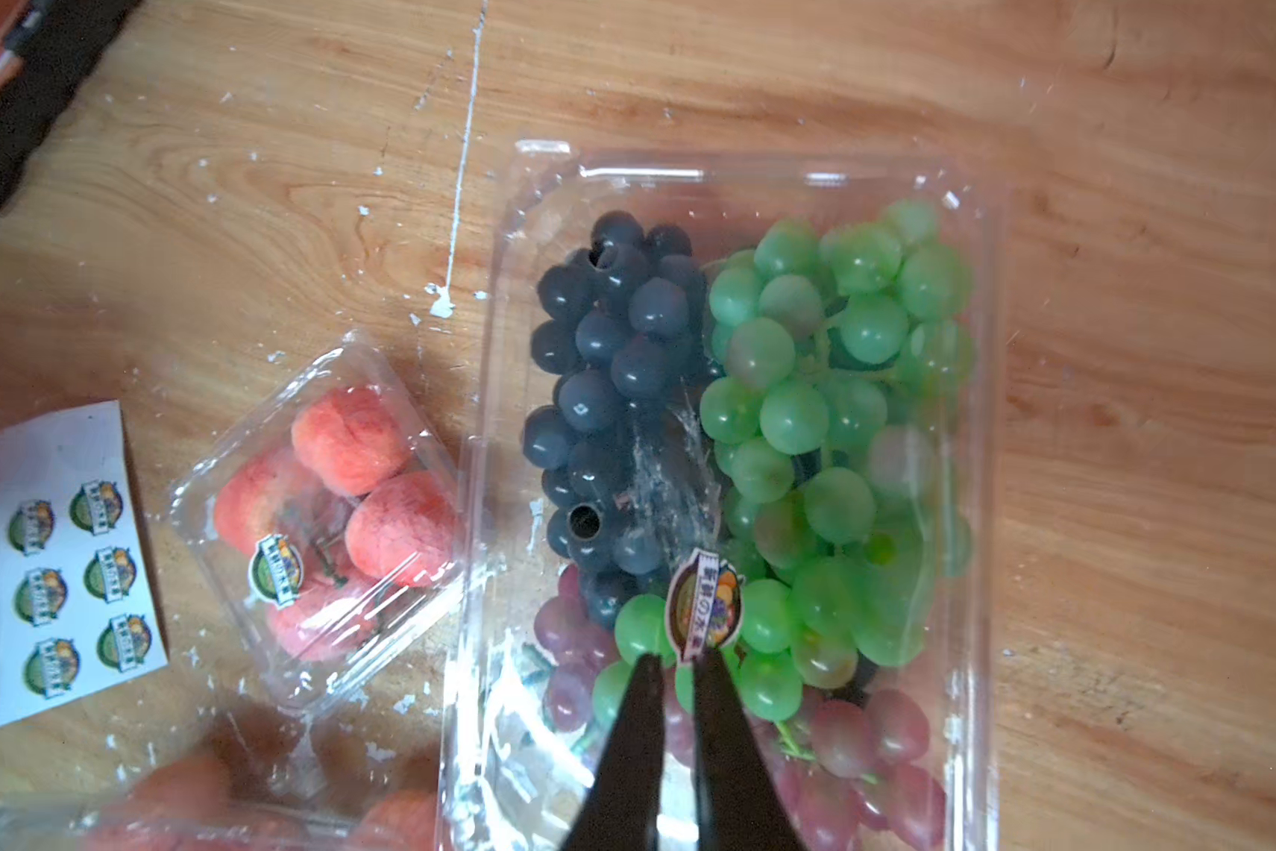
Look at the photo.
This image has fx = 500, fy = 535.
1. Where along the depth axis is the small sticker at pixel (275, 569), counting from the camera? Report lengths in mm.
Approximately 183 millimetres.
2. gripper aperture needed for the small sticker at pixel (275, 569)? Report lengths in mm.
Approximately 20 millimetres.
